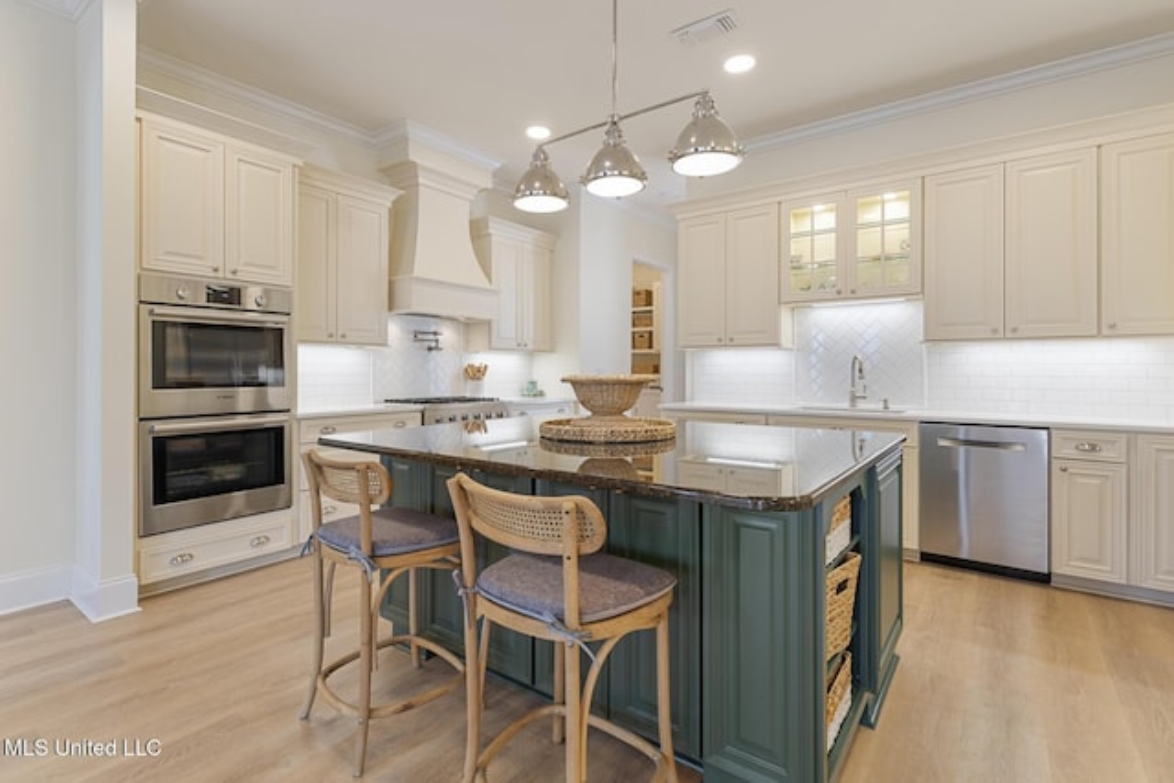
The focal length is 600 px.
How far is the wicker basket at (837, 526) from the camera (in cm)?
178.5
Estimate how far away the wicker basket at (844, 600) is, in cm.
178.8
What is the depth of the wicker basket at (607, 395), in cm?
231.2
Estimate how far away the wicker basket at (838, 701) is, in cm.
180.3
